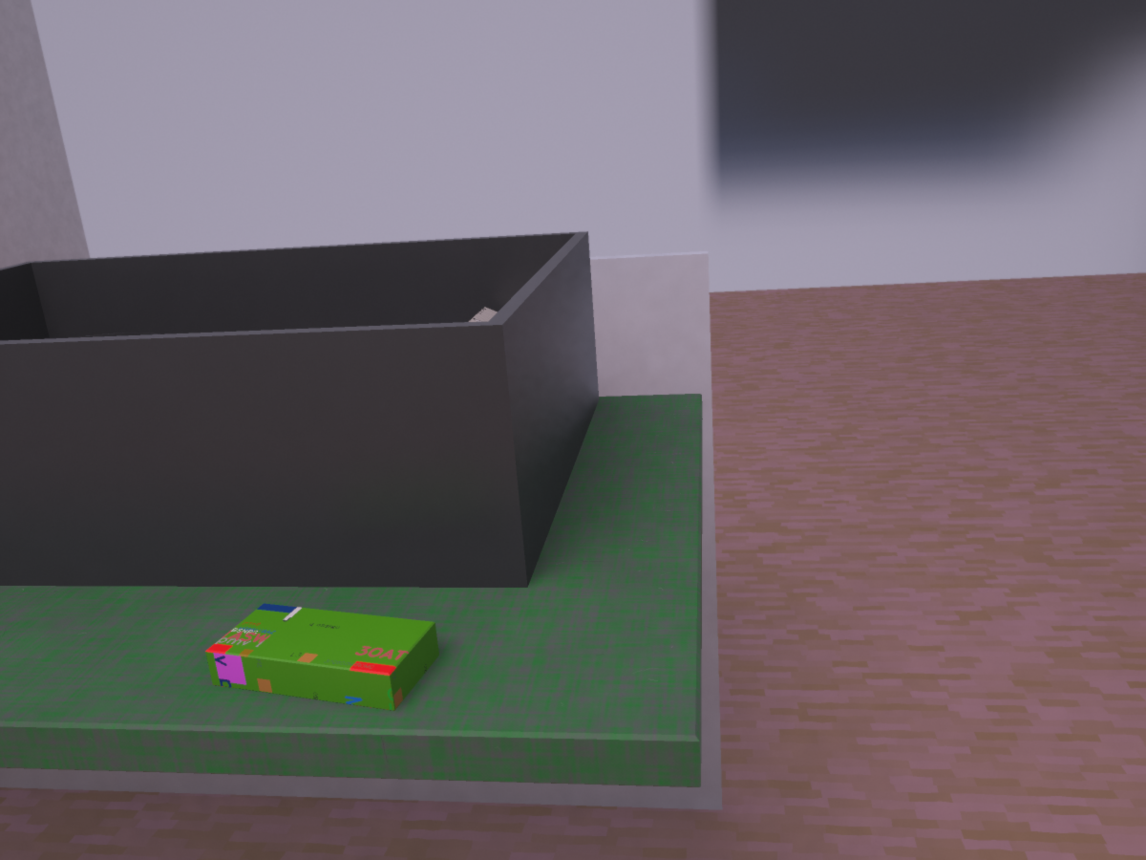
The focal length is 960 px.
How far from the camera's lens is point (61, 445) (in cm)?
62.2

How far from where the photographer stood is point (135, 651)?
1.866 ft

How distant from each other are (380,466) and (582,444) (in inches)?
11.45

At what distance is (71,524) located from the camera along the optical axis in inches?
25.25

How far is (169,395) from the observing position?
59.9cm

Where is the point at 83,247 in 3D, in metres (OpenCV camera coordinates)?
(-2.784, -1.040, 5.471)

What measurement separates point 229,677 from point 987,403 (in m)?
3.010

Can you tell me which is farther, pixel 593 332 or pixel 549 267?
pixel 593 332

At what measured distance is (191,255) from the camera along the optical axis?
982 mm

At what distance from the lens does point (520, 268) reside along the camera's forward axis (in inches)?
36.96

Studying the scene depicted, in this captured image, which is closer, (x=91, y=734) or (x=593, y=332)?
(x=91, y=734)

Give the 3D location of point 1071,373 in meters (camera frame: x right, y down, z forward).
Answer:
(1.737, -0.198, 3.353)

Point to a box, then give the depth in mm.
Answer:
(325, 655), 506 mm

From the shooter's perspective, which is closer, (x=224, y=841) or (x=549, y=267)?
(x=549, y=267)

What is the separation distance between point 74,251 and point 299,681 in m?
5.668

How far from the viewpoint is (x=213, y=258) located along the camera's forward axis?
3.213 feet

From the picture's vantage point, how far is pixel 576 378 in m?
0.832

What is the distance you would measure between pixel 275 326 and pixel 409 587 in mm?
473
